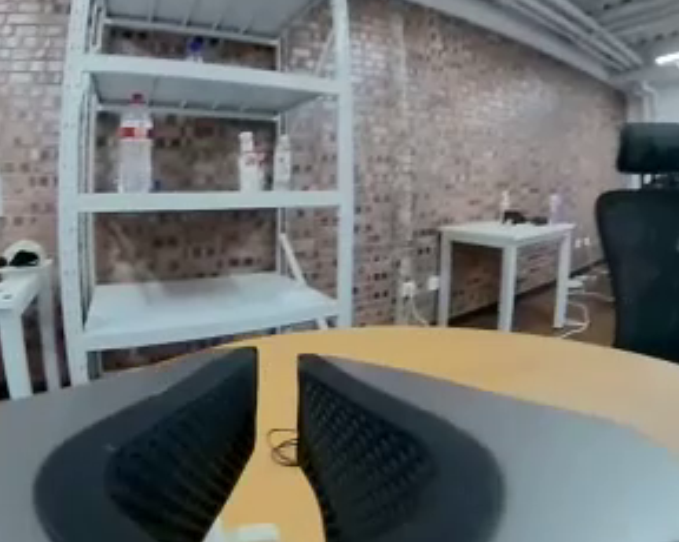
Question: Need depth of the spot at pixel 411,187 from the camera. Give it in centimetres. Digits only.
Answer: 217.4

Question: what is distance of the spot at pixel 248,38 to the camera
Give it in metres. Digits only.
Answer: 1.437

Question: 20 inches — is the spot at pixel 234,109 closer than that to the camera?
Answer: nope

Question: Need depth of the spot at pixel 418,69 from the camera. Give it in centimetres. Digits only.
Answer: 203.7

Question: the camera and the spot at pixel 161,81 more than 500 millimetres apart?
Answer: yep

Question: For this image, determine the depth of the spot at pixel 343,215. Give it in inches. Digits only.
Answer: 50.7

